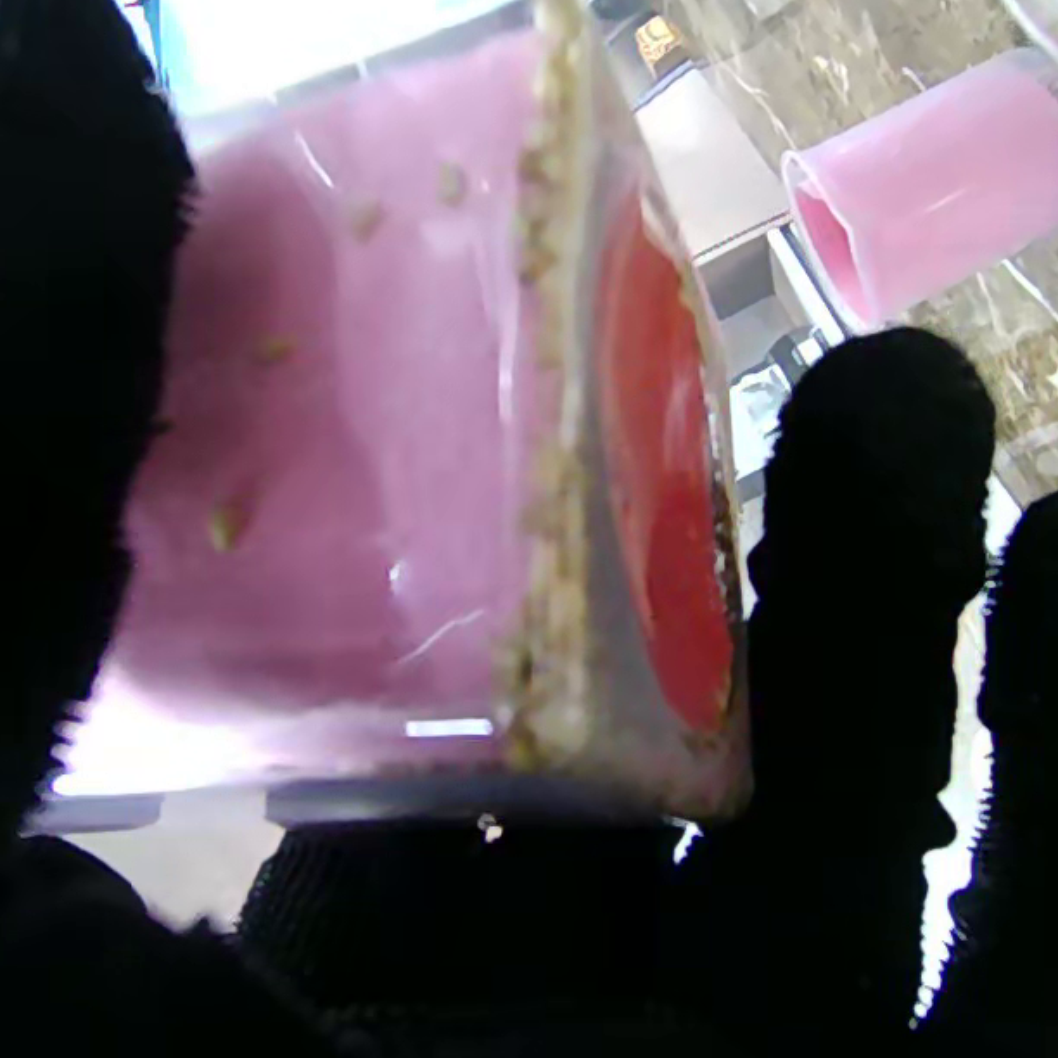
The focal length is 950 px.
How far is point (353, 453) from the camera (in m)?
0.073
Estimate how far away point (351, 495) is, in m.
0.072
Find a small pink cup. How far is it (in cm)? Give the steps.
Pixel: (941, 184)
Edges: (913, 98), (992, 267)
Size in the image = sqrt((992 - 913)**2 + (267 - 98)**2) = 187 px
True size ~ 5.9 cm
Distance from the camera = focal length * true size / size in the image = 950 * 5.9 / 187 = 30.0 cm
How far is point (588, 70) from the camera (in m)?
0.073
